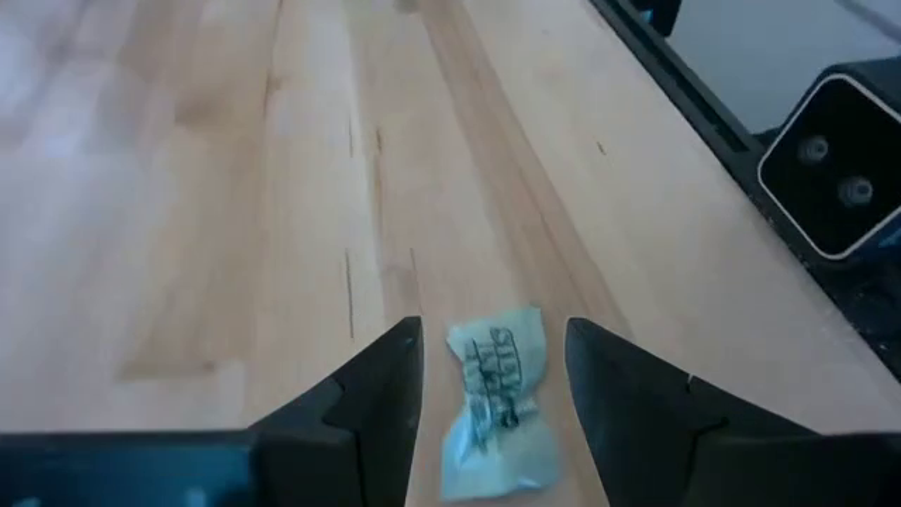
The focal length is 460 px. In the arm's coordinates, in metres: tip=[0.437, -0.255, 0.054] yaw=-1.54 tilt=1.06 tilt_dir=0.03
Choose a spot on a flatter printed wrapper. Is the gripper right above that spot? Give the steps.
Flatter printed wrapper: pixel (499, 449)
Where the gripper would land: (491, 387)
Gap right in the picture ≈ 0.000 m
Gap up in the picture ≈ -0.017 m
Picture right, in the arm's axes = (cos(yaw), sin(yaw)) = (cos(-1.54), sin(-1.54)) = (0.031, -1.000)
Picture up, in the arm's axes = (-sin(yaw), cos(yaw)) = (1.000, 0.031)
Move = gap right * picture right + gap up * picture up = 0.000 * (0.031, -1.000) + (-0.017) * (1.000, 0.031) = (-0.017, -0.001) m
Target = tip + move = (0.437, -0.255) + (-0.017, -0.001) = (0.420, -0.256) m
Distance to move = sqrt((-0.017)^2 + (-0.001)^2) = 0.017 m
Lined up (within 0.02 m)? 0.017 < 0.02, so yes
